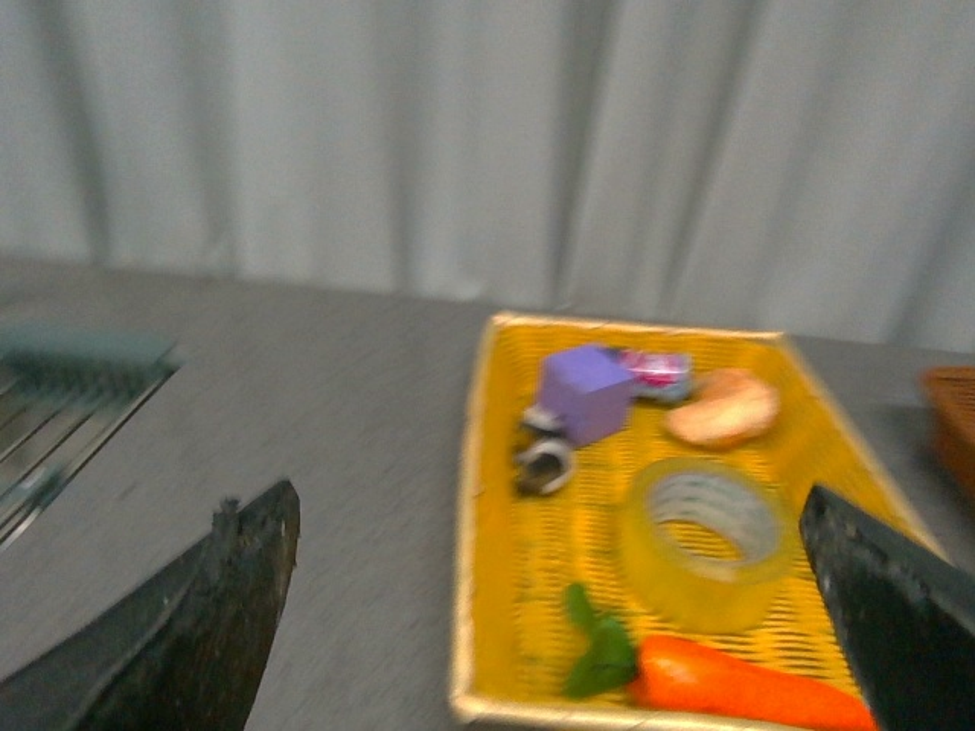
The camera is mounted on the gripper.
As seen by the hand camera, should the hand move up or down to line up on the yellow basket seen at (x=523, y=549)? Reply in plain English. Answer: That's a move down.
